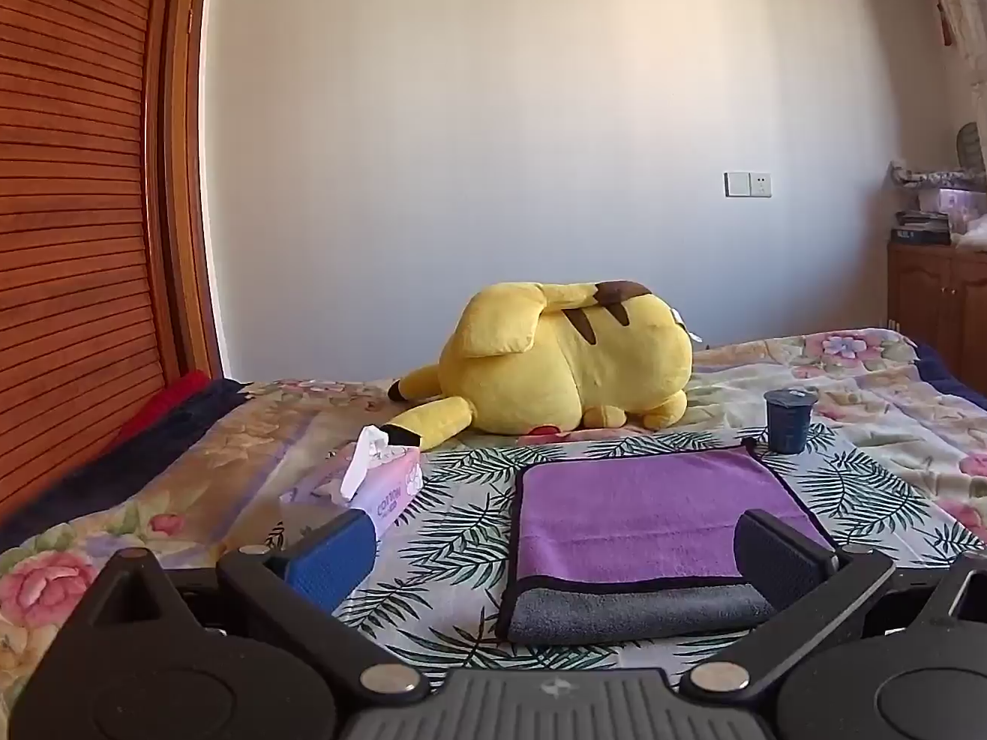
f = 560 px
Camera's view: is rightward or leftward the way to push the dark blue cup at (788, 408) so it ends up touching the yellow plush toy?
Leftward
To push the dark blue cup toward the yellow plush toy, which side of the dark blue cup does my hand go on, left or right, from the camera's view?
Right
